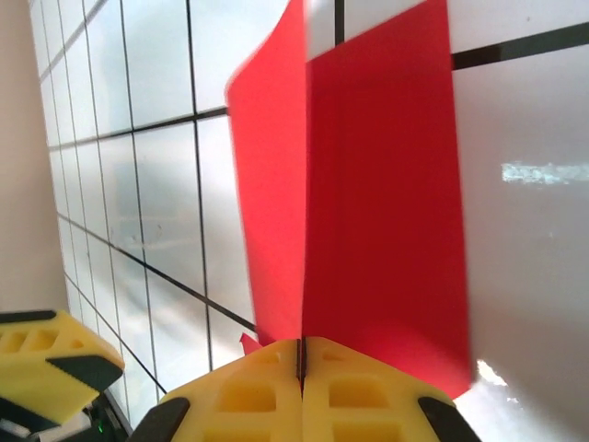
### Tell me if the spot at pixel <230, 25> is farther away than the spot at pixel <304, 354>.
yes

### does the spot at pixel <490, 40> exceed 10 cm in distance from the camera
no

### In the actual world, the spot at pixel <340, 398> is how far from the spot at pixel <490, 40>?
approximately 8.3 cm

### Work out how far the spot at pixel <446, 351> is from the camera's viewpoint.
approximately 9.6 cm

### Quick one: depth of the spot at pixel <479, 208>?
approximately 8.7 cm

